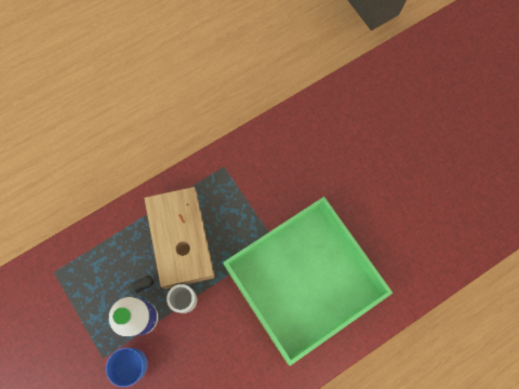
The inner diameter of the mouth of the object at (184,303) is 44 mm.
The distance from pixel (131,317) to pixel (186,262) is 174 mm.
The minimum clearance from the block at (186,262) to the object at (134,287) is 20 mm.
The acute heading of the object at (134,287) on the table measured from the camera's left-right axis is 27 degrees.
